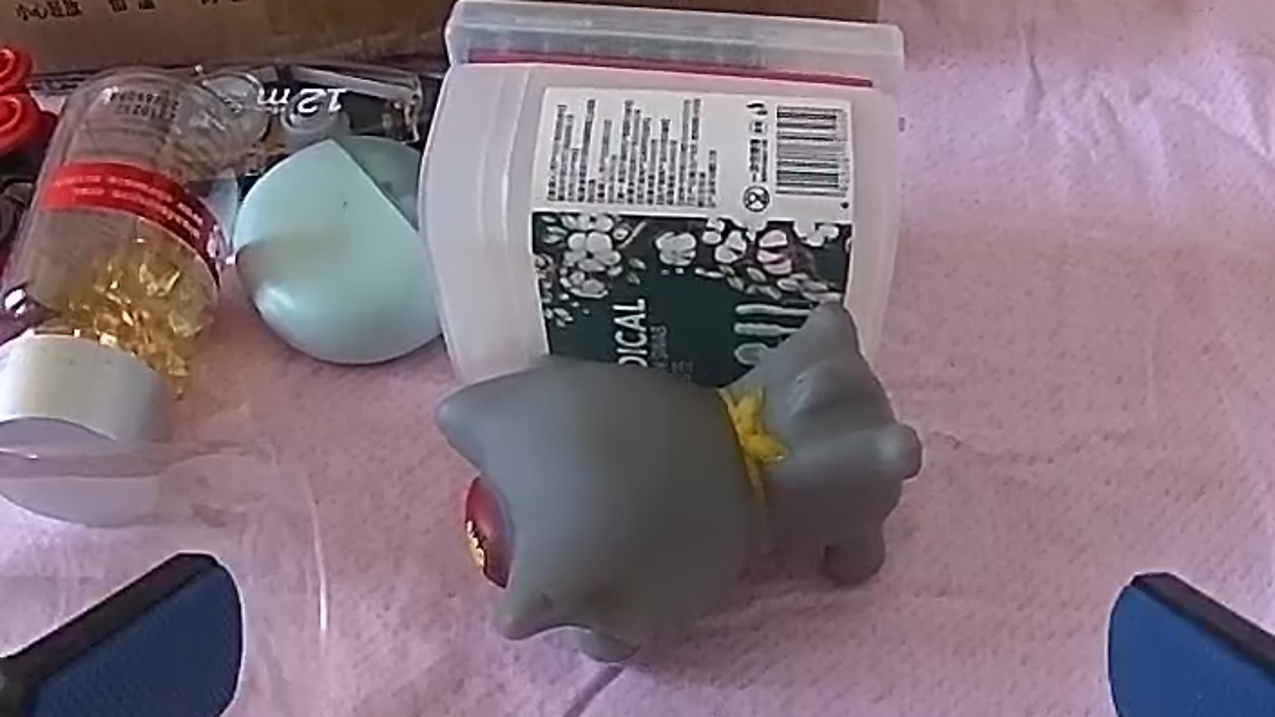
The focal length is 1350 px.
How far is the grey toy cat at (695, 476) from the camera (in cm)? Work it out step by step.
Physical size ≈ 7.3 cm
Edges: (471, 546), (893, 415)
Size in pixels = √((893 − 471)² + (546 − 415)²) = 442 px
Depth = focal length × physical size / size in pixels = 1350 × 7.3 / 442 = 22.3 cm
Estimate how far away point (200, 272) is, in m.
0.267
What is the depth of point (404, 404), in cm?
27.4
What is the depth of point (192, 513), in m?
0.257
